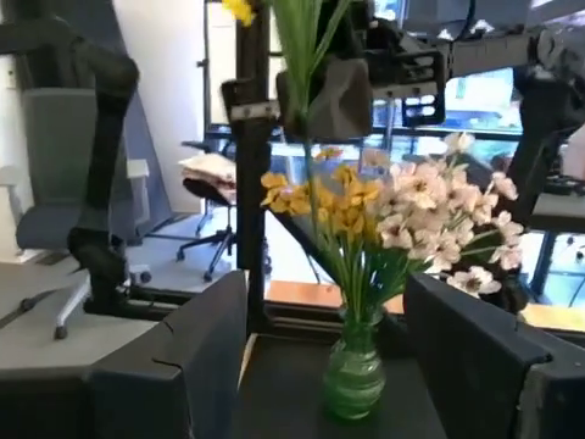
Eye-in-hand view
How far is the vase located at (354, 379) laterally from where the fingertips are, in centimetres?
5 to the right
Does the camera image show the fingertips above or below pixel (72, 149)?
below
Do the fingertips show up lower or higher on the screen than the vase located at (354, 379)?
higher
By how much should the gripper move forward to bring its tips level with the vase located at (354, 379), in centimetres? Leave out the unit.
25
